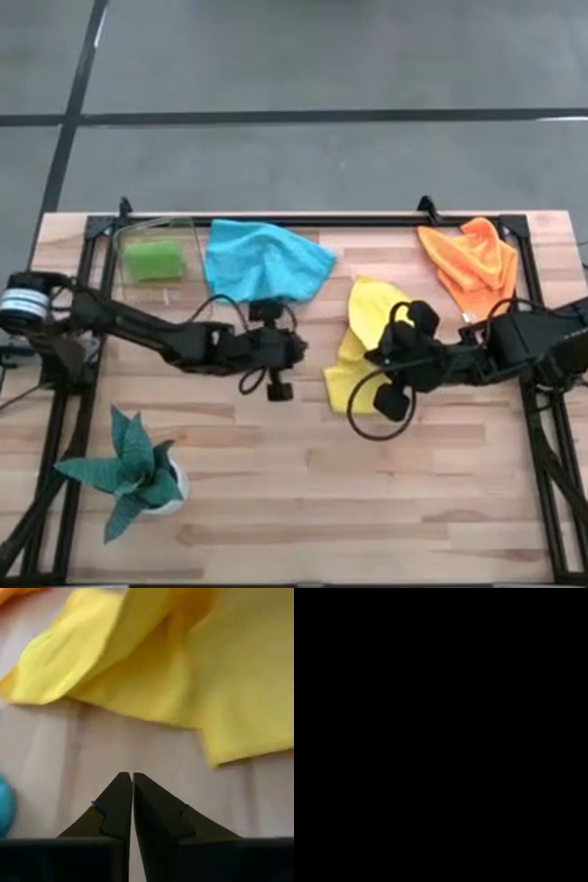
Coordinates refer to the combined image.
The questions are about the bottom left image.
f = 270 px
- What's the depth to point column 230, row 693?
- 19.2 cm
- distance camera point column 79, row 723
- 22.1 cm
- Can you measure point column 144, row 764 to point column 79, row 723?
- 7.1 cm
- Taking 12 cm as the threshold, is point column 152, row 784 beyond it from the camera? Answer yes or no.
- no
